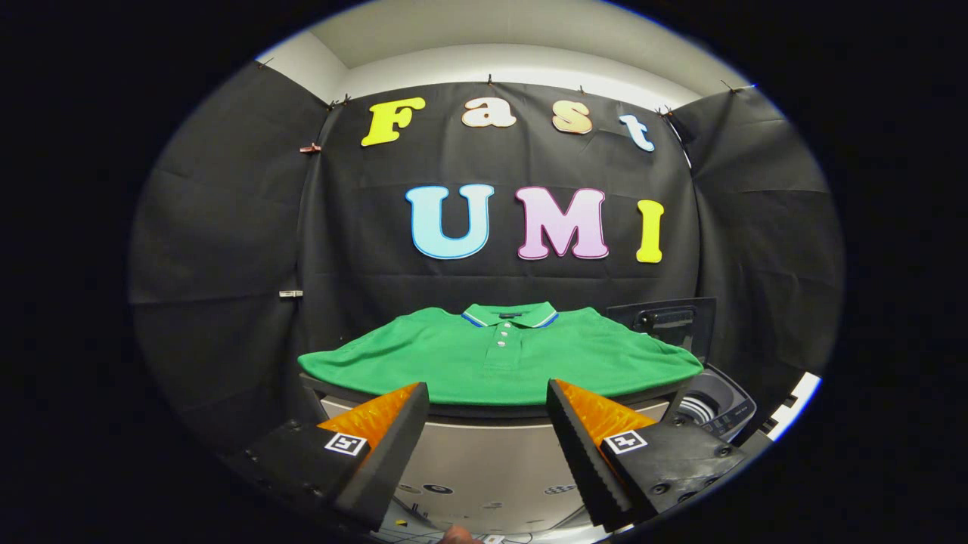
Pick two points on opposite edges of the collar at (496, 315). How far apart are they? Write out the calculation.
Real size ≈ 16.4 cm
Edges: (463, 316), (558, 314)
Apparent size = √((558 - 463)² + (316 - 314)²) = 95 px
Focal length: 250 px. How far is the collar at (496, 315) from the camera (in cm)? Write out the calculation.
Depth = focal length × real size / apparent size = 250 × 16.4 / 95 = 43.2 cm
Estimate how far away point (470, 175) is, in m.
0.88
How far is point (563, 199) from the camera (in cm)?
90.9
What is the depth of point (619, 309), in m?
0.50
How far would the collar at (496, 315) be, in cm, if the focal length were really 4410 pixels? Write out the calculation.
Depth = focal length × real size / apparent size = 4410 × 16.4 / 95 = 761.3 cm
